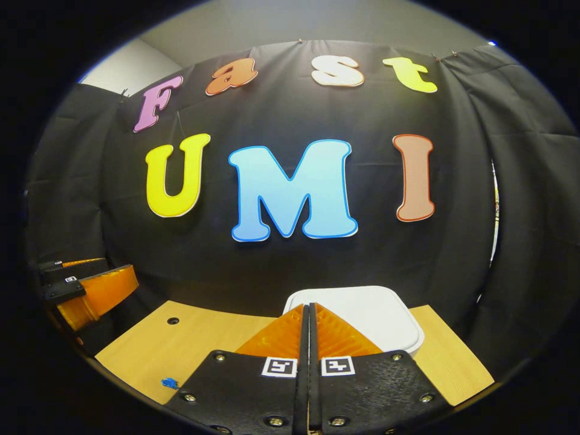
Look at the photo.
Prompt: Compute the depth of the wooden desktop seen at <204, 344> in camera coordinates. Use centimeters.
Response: About 43.9 centimeters

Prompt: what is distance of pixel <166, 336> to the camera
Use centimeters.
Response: About 44.0 centimeters

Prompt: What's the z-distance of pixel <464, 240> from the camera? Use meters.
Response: About 0.452 meters

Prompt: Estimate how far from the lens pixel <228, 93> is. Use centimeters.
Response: About 52.3 centimeters

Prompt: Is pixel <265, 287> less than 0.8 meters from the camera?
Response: Yes

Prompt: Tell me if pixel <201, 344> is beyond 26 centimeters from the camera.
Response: Yes

